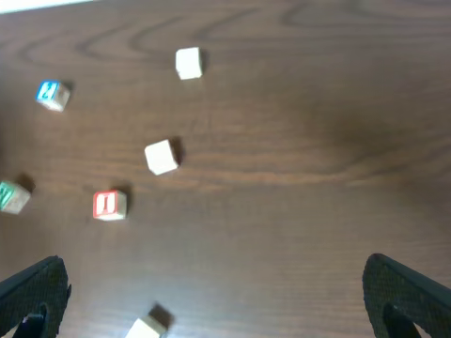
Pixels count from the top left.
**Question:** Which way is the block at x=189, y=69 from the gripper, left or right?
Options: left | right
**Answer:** left

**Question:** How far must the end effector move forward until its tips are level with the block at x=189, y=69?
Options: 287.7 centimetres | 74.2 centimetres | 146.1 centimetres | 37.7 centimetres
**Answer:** 37.7 centimetres

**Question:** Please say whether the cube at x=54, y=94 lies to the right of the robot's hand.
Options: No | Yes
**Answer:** No

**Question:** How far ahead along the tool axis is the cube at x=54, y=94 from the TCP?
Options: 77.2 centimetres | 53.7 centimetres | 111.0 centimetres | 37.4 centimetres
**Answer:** 37.4 centimetres

